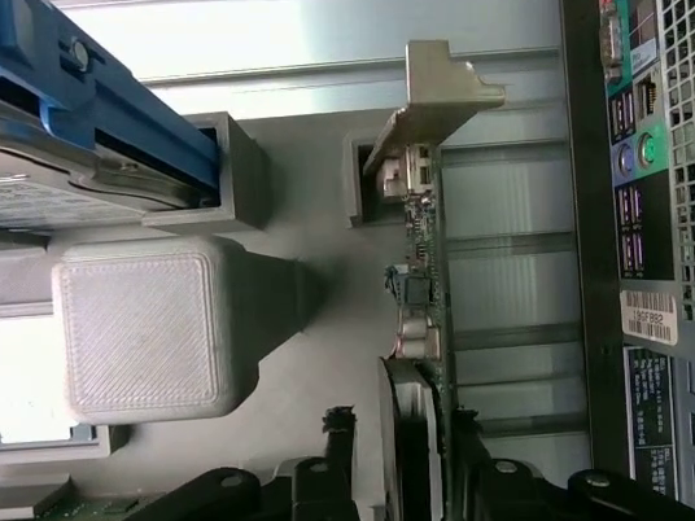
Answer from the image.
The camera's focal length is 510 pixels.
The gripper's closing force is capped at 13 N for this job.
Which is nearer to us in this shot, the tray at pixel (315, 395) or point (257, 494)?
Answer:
Point (257, 494).
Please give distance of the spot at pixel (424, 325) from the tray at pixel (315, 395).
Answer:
0.088 m.
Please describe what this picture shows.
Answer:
A wrist camera looks down on a black gripper with a circuit board card between its fingers, above a grey holder with slots, with a blue-handled part and a pale textured block on the left and a computer's port panel on the right.
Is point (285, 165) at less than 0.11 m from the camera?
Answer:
Nope.
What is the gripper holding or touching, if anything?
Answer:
A circuit board card with a metal bracket
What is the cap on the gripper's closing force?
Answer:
13 N
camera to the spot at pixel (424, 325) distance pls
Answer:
0.146 m.
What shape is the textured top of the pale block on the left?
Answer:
Square with rounded corners
